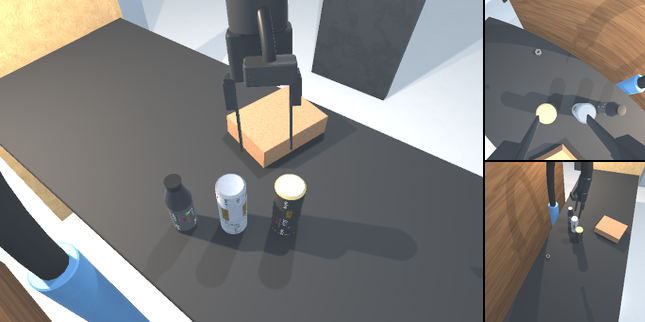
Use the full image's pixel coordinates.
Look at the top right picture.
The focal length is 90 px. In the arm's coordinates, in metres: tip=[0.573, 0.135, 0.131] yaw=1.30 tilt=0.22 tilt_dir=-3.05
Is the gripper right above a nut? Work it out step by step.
Nut: at (539, 53)
Spot straight below the gripper: (563, 109)
Error right in the image ≈ -0.104 m
Error up in the image ≈ 0.237 m
Image right, in the arm's axes = (cos(yaw), sin(yaw)) = (cos(1.30), sin(1.30)) = (0.267, 0.964)
Image up, in the arm's axes = (-sin(yaw), cos(yaw)) = (-0.964, 0.267)
Move = error right × image right + error up × image up = -0.104 × (0.267, 0.964) + 0.237 × (-0.964, 0.267) = (-0.256, -0.037) m
New position = tip + move = (0.573, 0.135) + (-0.256, -0.037) = (0.317, 0.098) m
Length of the move = √((-0.256)² + (-0.037)²) = 0.259 m
Lined up (within 0.02 m)? 0.259 ≥ 0.02, so no
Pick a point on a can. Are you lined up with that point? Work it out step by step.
Can: at (547, 112)
Spot straight below the gripper: (563, 109)
Error right in the image ≈ -0.039 m
Error up in the image ≈ -0.001 m
Image right, in the arm's axes = (cos(yaw), sin(yaw)) = (cos(1.30), sin(1.30)) = (0.267, 0.964)
Image up, in the arm's axes = (-sin(yaw), cos(yaw)) = (-0.964, 0.267)
Move = error right × image right + error up × image up = -0.039 × (0.267, 0.964) + (-0.001) × (-0.964, 0.267) = (-0.009, -0.038) m
New position = tip + move = (0.573, 0.135) + (-0.009, -0.038) = (0.564, 0.097) m
Length of the move = √((-0.009)² + (-0.038)²) = 0.039 m
Lined up (within 0.02 m)? 0.039 ≥ 0.02, so no
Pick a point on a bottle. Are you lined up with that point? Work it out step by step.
Bottle: at (611, 109)
Spot straight below the gripper: (563, 109)
Error right in the image ≈ 0.136 m
Error up in the image ≈ 0.001 m
Image right, in the arm's axes = (cos(yaw), sin(yaw)) = (cos(1.30), sin(1.30)) = (0.267, 0.964)
Image up, in the arm's axes = (-sin(yaw), cos(yaw)) = (-0.964, 0.267)
Move = error right × image right + error up × image up = 0.136 × (0.267, 0.964) + 0.001 × (-0.964, 0.267) = (0.035, 0.131) m
New position = tip + move = (0.573, 0.135) + (0.035, 0.131) = (0.608, 0.266) m
Length of the move = √(0.035² + 0.131²) = 0.136 m
Lined up (within 0.02 m)? 0.136 ≥ 0.02, so no
